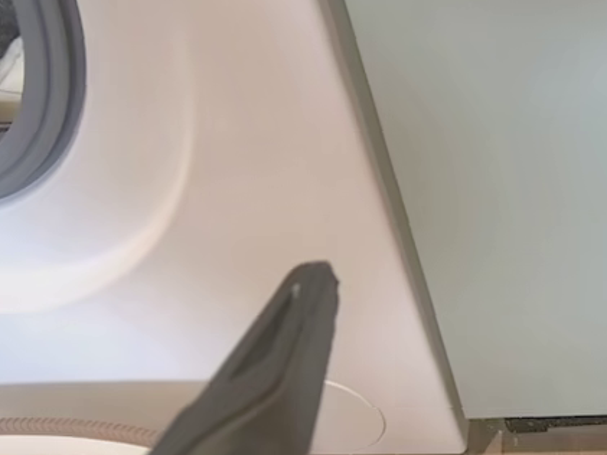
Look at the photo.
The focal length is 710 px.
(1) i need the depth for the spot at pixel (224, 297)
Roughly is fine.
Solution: Approximately 50 centimetres
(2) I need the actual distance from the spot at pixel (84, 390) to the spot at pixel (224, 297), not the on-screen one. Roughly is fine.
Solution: Approximately 20 centimetres
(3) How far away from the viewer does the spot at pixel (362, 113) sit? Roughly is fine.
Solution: Approximately 37 centimetres
